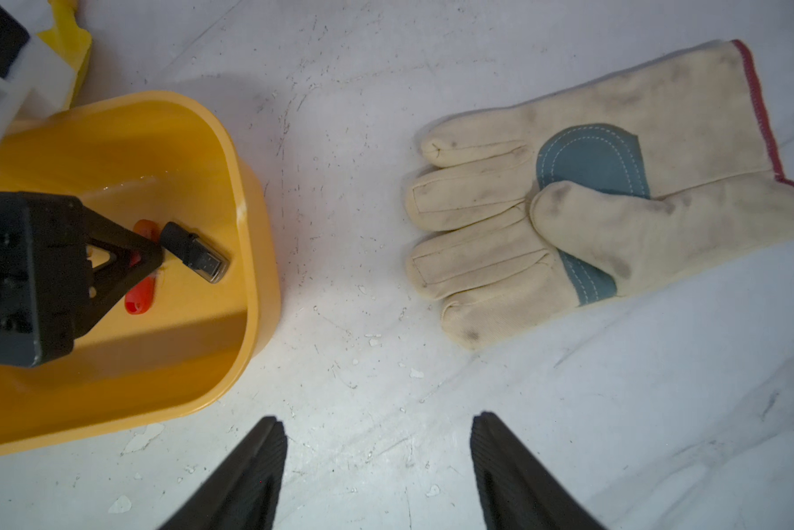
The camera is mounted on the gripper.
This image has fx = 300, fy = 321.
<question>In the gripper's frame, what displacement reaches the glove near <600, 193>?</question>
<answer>Right 5.6 in, then up 1.5 in, then forward 5.0 in</answer>
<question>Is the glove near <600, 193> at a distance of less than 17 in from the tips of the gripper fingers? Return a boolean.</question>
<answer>True</answer>
